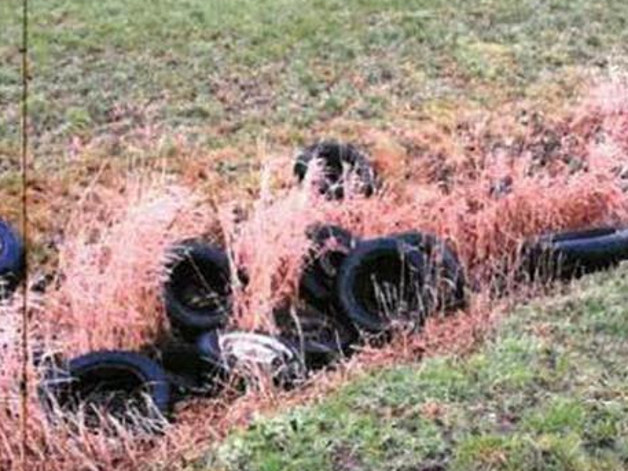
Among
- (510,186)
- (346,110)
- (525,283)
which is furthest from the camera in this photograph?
(346,110)

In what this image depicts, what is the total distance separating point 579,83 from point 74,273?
6.78 m

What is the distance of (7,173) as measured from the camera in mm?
7766

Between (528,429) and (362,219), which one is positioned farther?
(362,219)

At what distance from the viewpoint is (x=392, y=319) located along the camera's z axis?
18.1ft

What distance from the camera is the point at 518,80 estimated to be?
1052 cm

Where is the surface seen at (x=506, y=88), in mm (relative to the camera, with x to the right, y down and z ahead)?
(2073, -1582, 10278)

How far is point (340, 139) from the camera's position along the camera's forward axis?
8.75 meters

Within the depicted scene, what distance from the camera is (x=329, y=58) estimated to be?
11001 mm

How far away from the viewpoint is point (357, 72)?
34.8 ft

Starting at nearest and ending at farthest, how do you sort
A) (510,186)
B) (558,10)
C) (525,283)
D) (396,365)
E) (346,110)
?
(396,365) < (525,283) < (510,186) < (346,110) < (558,10)

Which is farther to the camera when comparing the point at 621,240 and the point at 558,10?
the point at 558,10

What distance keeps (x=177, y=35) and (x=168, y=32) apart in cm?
15

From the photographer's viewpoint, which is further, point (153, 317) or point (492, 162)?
point (492, 162)

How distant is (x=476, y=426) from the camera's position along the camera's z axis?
170 inches

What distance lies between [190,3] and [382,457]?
389 inches

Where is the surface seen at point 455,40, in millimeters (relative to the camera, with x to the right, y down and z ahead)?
(1757, -2418, 11859)

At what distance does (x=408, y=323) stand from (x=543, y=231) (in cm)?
185

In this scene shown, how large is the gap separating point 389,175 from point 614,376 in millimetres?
3601

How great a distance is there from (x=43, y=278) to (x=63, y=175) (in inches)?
71.2

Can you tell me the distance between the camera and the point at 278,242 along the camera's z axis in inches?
234

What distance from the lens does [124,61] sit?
415 inches

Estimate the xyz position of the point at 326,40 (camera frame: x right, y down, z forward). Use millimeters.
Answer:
(151, -2359, 11588)
